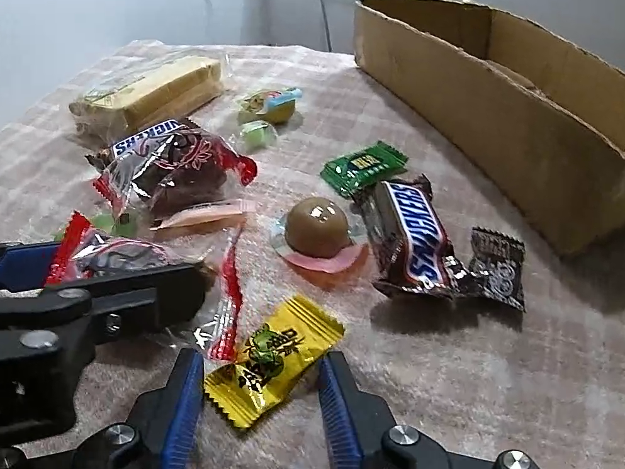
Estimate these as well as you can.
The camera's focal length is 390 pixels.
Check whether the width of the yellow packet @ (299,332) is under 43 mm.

yes

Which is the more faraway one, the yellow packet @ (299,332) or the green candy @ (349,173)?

The green candy sits farther back.

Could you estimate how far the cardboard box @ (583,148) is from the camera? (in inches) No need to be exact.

4 in.

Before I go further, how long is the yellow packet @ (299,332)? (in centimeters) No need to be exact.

I'd put the yellow packet @ (299,332) at 5 cm.

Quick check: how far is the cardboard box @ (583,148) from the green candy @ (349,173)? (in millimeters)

It comes to 116 mm.

